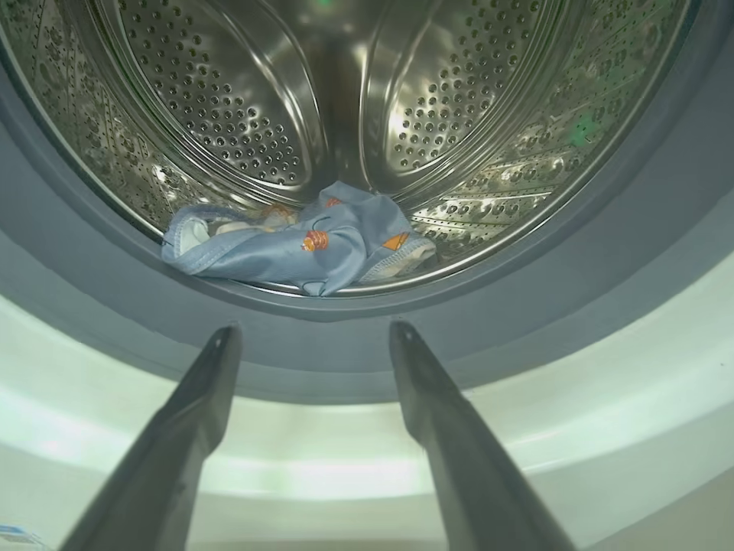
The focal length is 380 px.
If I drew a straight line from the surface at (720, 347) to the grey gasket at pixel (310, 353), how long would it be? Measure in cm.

Somewhere around 20.0 cm.

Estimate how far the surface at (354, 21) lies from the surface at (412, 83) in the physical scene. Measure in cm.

They're about 8.4 cm apart.

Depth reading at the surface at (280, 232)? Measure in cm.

21.9 cm from the camera.

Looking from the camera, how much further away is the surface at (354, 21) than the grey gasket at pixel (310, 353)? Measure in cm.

Estimated 13.9 cm.

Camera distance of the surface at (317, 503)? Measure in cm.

About 23.9 cm from the camera.

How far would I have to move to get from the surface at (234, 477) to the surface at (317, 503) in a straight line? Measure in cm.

Around 5.8 cm.

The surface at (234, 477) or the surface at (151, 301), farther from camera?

The surface at (234, 477) is the more distant one.

